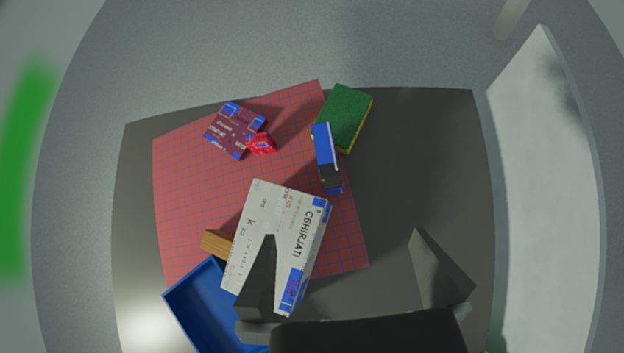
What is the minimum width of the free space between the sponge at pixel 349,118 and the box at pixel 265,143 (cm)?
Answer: 6.4 cm
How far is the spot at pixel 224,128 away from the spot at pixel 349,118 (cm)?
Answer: 23.5 cm
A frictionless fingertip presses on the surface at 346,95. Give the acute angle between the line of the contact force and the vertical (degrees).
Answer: 0 deg
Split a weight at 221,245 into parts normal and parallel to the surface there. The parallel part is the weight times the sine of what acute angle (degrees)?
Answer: 0 deg
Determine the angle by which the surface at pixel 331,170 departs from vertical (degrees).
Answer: 90 deg
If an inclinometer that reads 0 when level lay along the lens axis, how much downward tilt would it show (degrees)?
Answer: 75 deg
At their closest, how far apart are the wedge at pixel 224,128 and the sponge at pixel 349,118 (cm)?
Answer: 9.0 cm
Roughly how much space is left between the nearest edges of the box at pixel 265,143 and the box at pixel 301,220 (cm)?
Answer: 6.3 cm
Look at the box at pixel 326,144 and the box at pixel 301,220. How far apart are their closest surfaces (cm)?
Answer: 1.5 cm
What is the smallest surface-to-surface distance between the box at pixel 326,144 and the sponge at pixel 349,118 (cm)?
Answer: 0.6 cm
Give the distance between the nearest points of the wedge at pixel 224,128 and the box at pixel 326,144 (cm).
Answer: 12.3 cm
